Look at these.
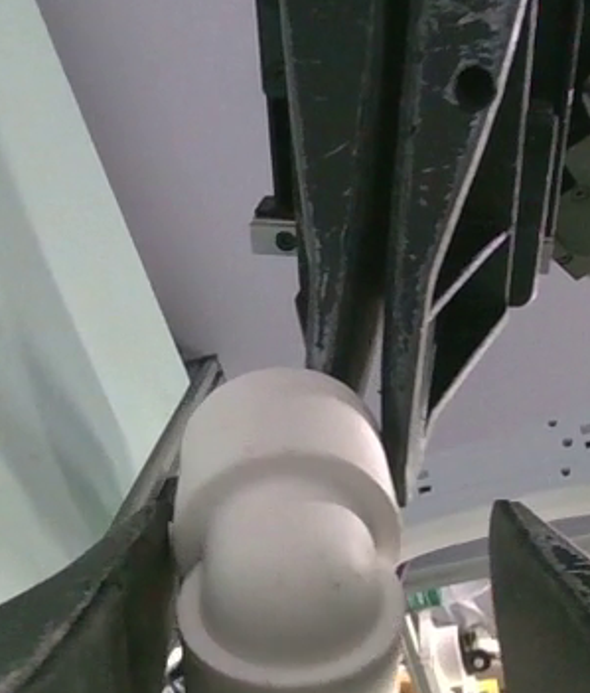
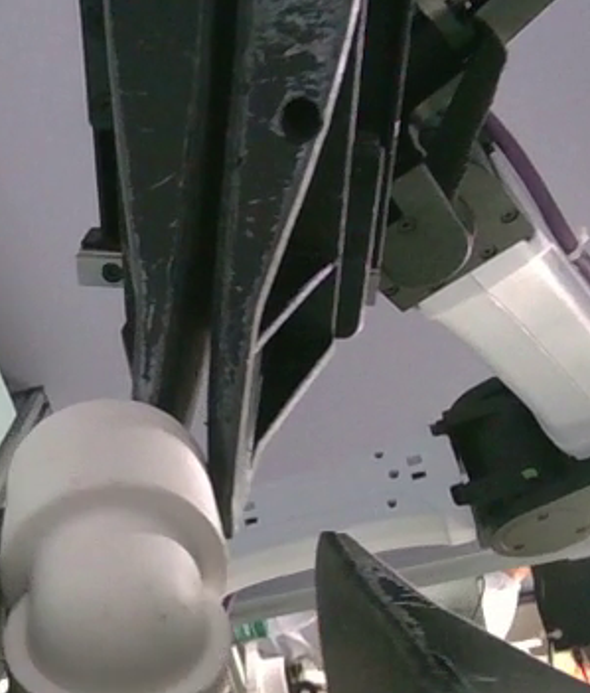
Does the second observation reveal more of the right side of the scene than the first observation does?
Yes.
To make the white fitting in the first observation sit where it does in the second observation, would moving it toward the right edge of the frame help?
No.
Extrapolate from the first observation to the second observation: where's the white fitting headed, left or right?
Left.
